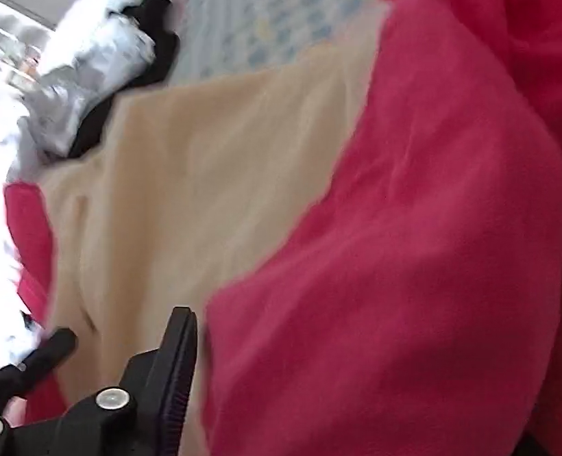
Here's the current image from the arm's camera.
> how far away is point 121,417 from the camera in this shot
[millimeters]
73 mm
> Report the depth value at point 160,1. [millimeters]
505 mm
> Find the depth of point 132,39. [millimeters]
459 mm
